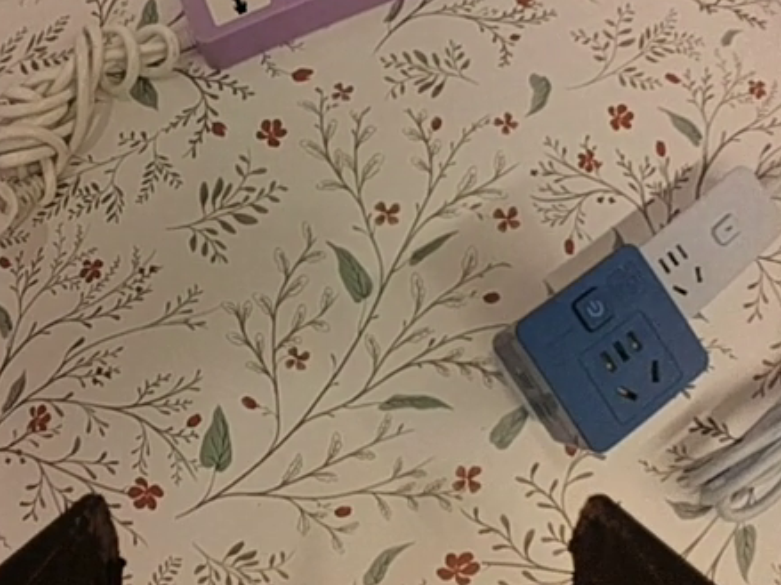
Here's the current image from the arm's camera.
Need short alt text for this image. Gripper view of power sockets and bundled cords on a floral-print surface.
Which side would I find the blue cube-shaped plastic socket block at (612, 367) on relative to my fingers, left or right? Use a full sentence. In this image, the blue cube-shaped plastic socket block at (612, 367) sits on the gripper's right.
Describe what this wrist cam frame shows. A blue socket block with a power button sits beside a white socket piece on a floral-patterned surface, with bundled cords at the sides, part of a purple object at the top and dark gripper tips at the bottom.
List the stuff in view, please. A blue socket block, a white socket piece, a bundle of white cord, a bundle of pale cable, part of a purple object and two dark gripper tips on a floral surface.
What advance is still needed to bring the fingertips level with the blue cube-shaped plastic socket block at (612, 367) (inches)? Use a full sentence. Along the tool axis, the blue cube-shaped plastic socket block at (612, 367) sits beyond the tool tip by 3.9 inches.
